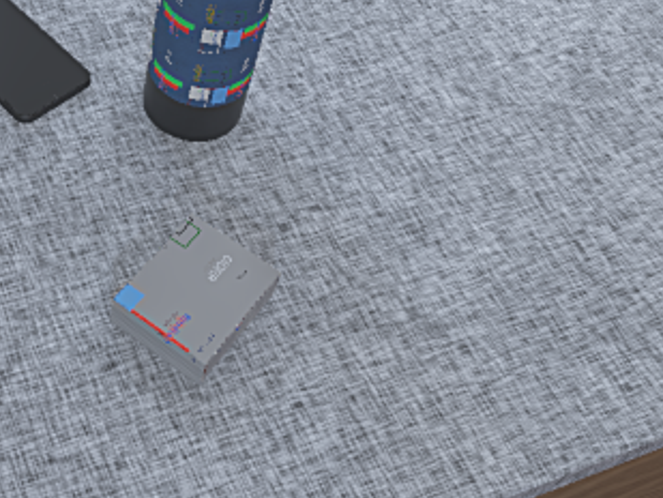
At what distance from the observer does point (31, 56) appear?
0.841 meters

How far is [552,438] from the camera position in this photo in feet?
2.564

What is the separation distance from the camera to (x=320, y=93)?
0.898m

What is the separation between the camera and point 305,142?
86.8cm

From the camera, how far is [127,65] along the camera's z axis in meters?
0.869
